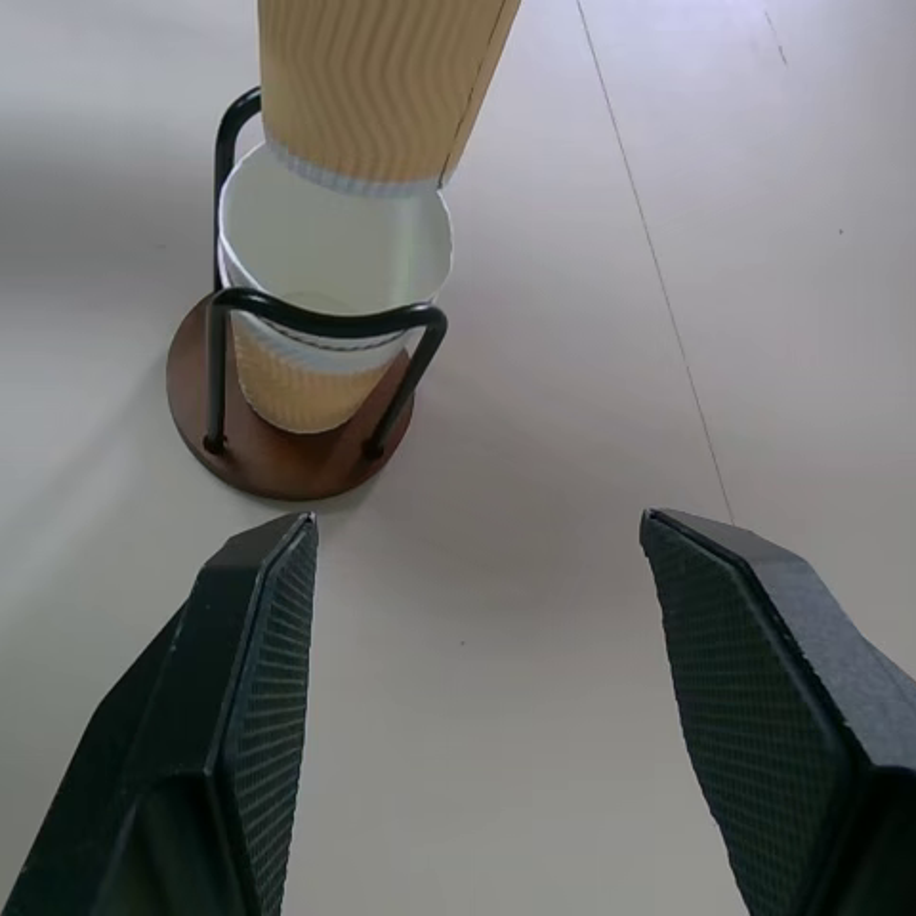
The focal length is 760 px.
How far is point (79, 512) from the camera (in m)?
0.285
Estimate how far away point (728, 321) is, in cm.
40.5
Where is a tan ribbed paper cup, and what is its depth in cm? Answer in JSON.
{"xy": [374, 84], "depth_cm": 15.9}
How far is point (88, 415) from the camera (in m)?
0.299
